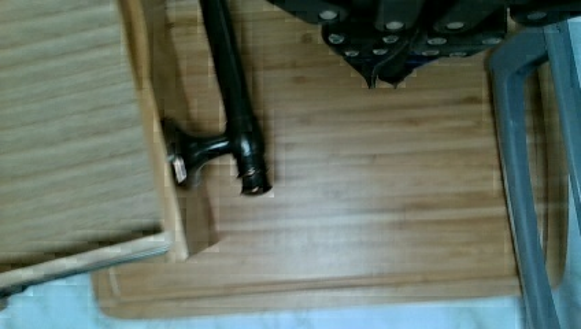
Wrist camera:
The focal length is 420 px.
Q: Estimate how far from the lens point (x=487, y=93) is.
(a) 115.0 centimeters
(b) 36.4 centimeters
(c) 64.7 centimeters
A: b
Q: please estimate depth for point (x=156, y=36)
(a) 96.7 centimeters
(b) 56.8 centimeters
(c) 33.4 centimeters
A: c
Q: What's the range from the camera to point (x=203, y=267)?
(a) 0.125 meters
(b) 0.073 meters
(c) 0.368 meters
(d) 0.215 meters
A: c
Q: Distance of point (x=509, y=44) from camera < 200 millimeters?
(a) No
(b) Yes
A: a
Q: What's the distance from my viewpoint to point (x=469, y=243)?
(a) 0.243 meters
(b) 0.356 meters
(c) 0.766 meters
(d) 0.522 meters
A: b
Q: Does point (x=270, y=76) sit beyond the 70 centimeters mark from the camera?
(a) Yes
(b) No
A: b
